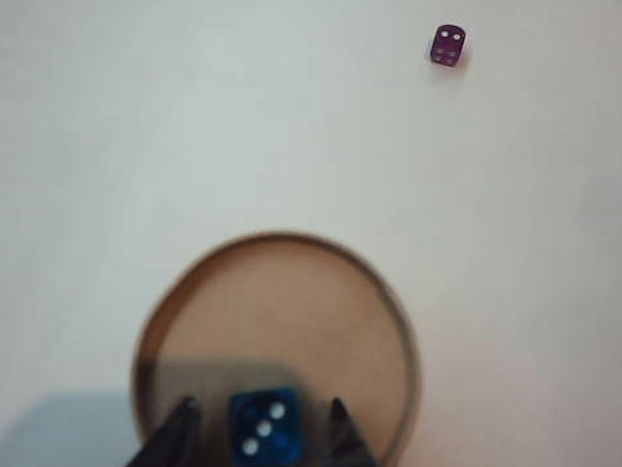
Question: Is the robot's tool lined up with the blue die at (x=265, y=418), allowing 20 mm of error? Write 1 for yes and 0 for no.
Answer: 1

